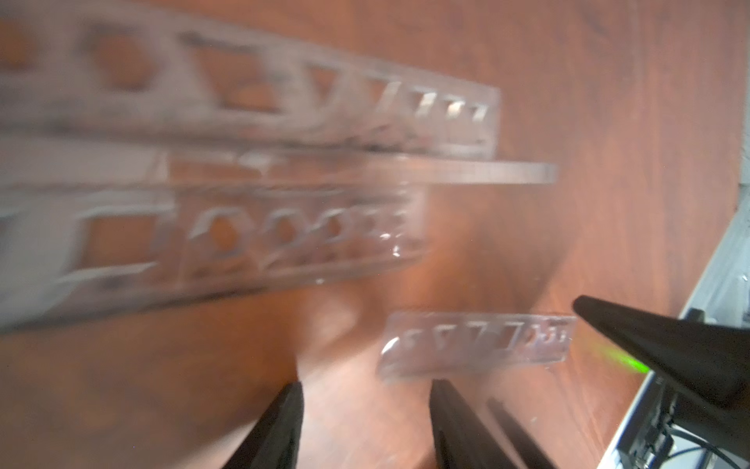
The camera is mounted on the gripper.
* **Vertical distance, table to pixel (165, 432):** 0 inches.
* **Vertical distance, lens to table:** 4 inches.
